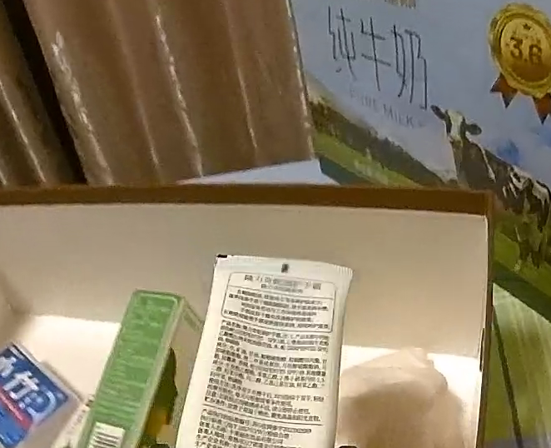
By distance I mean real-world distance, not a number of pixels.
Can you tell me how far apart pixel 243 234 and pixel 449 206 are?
107mm

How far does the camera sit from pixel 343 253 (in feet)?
1.027

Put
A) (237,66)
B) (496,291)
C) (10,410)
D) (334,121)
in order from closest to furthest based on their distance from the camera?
1. (10,410)
2. (496,291)
3. (334,121)
4. (237,66)

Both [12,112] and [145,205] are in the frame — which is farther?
[12,112]

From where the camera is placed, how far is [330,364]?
6.17 inches

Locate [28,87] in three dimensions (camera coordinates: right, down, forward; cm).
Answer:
(-58.6, -34.4, 139.8)

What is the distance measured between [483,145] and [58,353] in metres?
0.303

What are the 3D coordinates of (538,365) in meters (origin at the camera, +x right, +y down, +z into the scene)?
(0.152, 0.077, 0.329)

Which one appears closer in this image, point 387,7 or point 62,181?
point 387,7

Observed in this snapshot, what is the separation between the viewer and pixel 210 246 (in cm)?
33.8

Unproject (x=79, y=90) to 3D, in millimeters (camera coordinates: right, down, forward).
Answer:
(-453, -322, 1391)

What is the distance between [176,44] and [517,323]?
3.766ft

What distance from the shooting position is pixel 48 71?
4.599ft

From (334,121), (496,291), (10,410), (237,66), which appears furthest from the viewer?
(237,66)

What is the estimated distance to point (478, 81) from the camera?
12.42 inches

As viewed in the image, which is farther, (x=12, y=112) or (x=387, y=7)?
(x=12, y=112)

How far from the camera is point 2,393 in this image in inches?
13.33

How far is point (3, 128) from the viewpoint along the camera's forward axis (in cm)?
142.0

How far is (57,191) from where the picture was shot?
0.346 m

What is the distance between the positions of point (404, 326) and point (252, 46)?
44.87 inches

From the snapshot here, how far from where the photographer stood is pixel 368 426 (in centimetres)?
25.9

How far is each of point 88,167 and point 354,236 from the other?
1.317 m

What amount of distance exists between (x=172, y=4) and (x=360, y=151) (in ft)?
3.254
